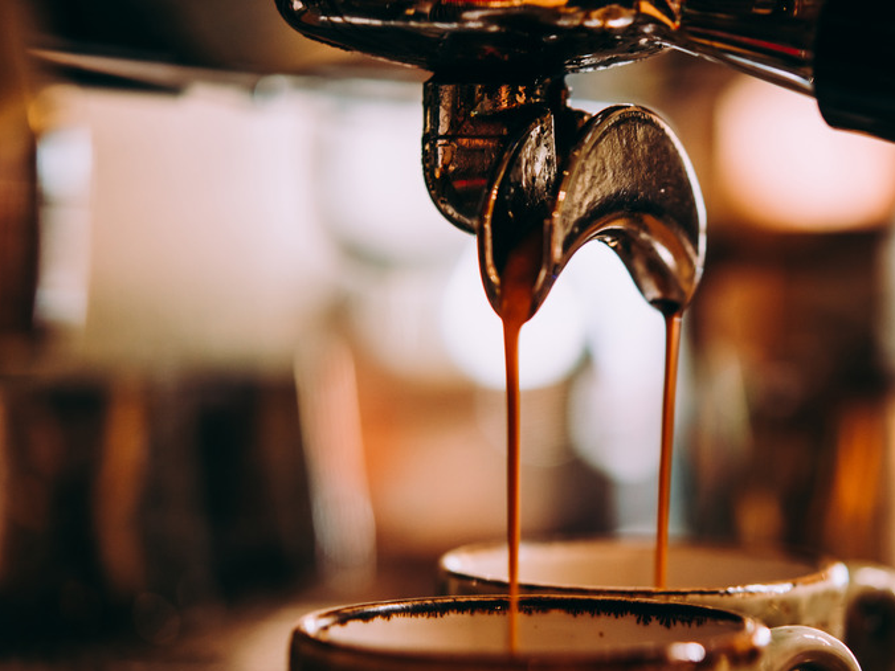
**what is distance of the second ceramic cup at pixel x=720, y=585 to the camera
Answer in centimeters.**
Depth: 33.4 cm.

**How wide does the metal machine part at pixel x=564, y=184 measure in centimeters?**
It measures about 4.4 cm.

